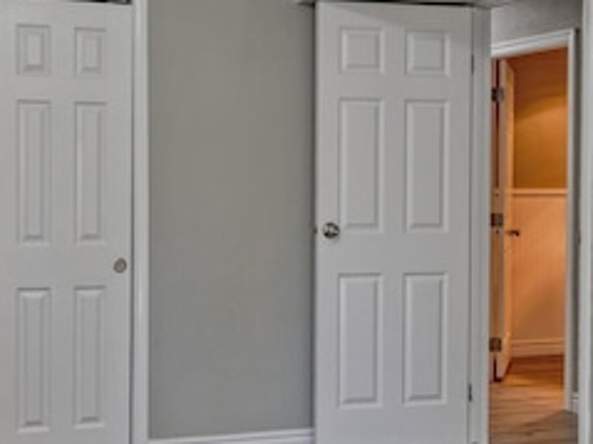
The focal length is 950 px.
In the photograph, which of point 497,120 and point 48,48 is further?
point 497,120

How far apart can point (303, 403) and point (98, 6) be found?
2006mm

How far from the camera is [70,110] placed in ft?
13.0

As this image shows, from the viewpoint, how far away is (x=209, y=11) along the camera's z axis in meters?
4.20

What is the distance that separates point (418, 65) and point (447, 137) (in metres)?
0.36

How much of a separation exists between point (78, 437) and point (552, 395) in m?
3.09

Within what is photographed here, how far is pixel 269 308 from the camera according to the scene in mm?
4356

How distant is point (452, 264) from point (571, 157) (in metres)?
1.32

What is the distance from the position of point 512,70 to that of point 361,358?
303 centimetres

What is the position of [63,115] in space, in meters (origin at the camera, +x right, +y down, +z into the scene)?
(-0.99, -0.45, 3.95)

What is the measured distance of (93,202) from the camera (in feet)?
13.2

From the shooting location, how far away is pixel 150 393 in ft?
13.5

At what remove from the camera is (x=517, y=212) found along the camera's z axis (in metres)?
6.74

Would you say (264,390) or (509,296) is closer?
(264,390)

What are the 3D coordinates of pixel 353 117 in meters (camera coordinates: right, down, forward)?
(0.24, -0.46, 4.34)

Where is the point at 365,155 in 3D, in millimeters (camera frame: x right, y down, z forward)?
(299, -300, 4374)

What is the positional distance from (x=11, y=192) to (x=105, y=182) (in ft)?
1.34

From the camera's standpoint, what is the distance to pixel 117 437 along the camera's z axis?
13.4 feet

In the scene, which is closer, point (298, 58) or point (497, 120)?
point (298, 58)

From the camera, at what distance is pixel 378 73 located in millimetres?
4376

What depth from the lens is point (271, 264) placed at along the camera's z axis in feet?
14.3
